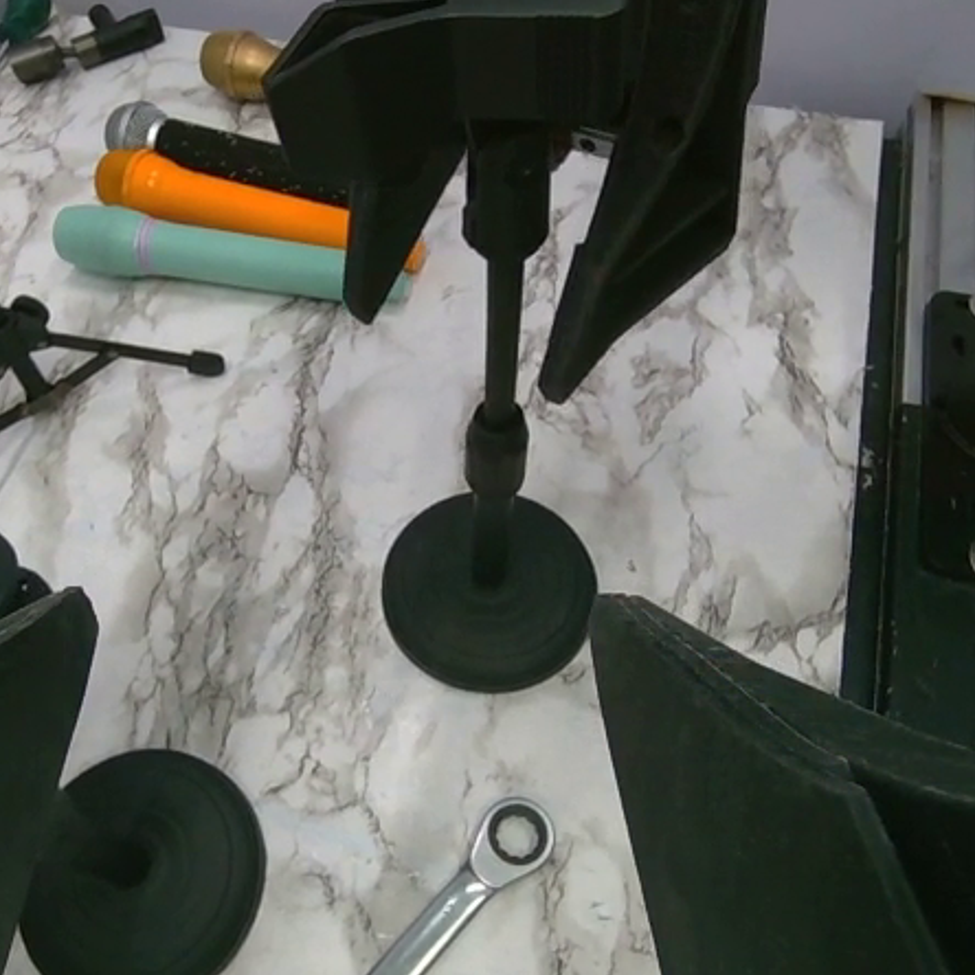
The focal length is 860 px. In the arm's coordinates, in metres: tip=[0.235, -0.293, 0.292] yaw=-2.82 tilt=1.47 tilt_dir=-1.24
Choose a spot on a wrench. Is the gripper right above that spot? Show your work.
Wrench: at (492, 868)
Spot straight below the gripper: (424, 901)
Offset right in the picture ≈ 0.030 m
Offset up in the picture ≈ 0.012 m
Picture right, in the arm's axes = (cos(yaw), sin(yaw)) = (cos(-2.82), sin(-2.82)) = (-0.949, -0.316)
Picture up, in the arm's axes = (-sin(yaw), cos(yaw)) = (0.316, -0.949)
Move = offset right × picture right + offset up × picture up = 0.030 × (-0.949, -0.316) + 0.012 × (0.316, -0.949) = (-0.025, -0.021) m
New position = tip + move = (0.235, -0.293) + (-0.025, -0.021) = (0.210, -0.314) m
Length of the move = √((-0.025)² + (-0.021)²) = 0.033 m
Lined up (within 0.02 m)? 0.033 ≥ 0.02, so no
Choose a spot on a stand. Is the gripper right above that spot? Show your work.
Stand: at (488, 576)
Spot straight below the gripper: (424, 901)
Offset right in the picture ≈ 0.037 m
Offset up in the picture ≈ 0.143 m
Picture right, in the arm's axes = (cos(yaw), sin(yaw)) = (cos(-2.82), sin(-2.82)) = (-0.949, -0.316)
Picture up, in the arm's axes = (-sin(yaw), cos(yaw)) = (0.316, -0.949)
Move = offset right × picture right + offset up × picture up = 0.037 × (-0.949, -0.316) + 0.143 × (0.316, -0.949) = (0.010, -0.147) m
New position = tip + move = (0.235, -0.293) + (0.010, -0.147) = (0.245, -0.440) m
Length of the move = √(0.010² + (-0.147)²) = 0.147 m
Lined up (within 0.02 m)? 0.147 ≥ 0.02, so no
